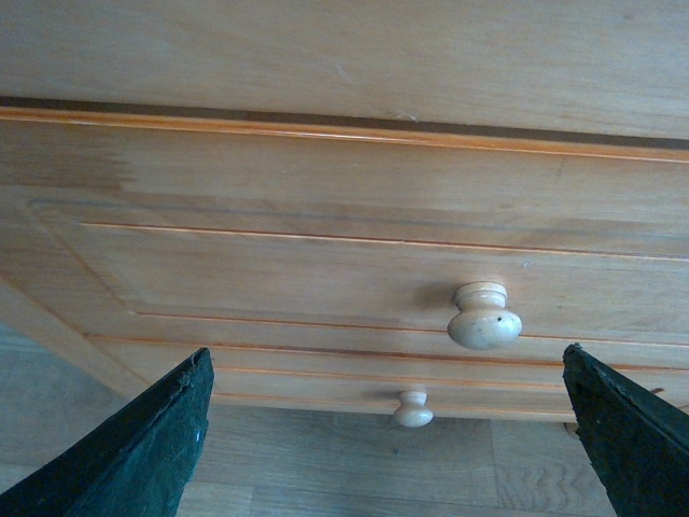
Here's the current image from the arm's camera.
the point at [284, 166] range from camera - 0.102 m
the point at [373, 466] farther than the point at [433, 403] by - 0.127 m
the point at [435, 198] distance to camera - 0.109 m
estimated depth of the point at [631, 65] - 0.078 m
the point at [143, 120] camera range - 0.093 m
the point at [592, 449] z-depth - 0.089 m
